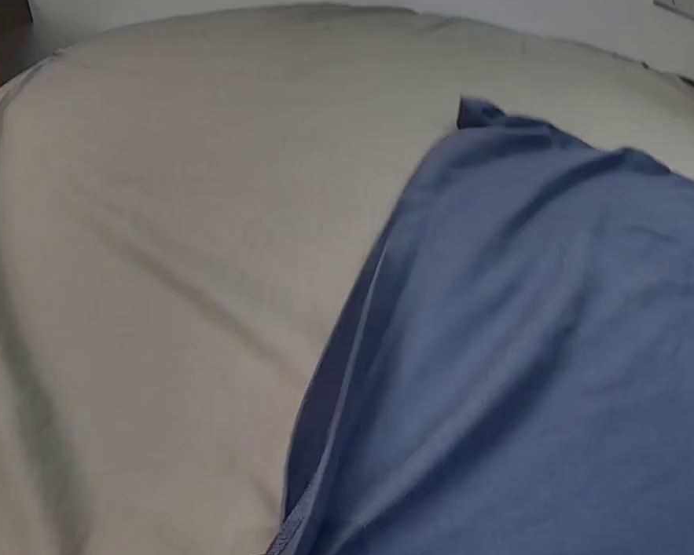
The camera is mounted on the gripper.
distance camera point (339, 230)
0.299 metres

How much distance separates the camera from point (49, 5)?
1.118 metres

Is point (486, 159) farther from the camera than point (628, 311), or is it the other way around?
point (486, 159)

